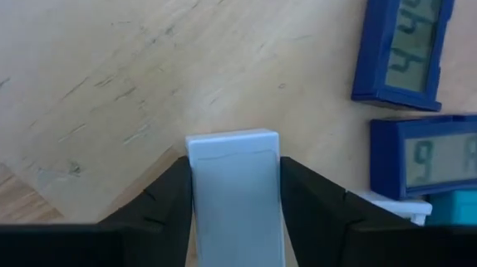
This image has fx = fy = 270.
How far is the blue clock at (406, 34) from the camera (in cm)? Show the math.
Physical size ≈ 3.4 cm
Edge pixels: (363, 27), (442, 41)
Size in the image = √((442 - 363)² + (41 - 27)²) = 80 px
Distance = focal length × physical size / size in the image = 270 × 3.4 / 80 = 11.5 cm
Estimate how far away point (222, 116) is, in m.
0.11
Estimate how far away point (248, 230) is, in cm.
9.9
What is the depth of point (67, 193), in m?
0.10
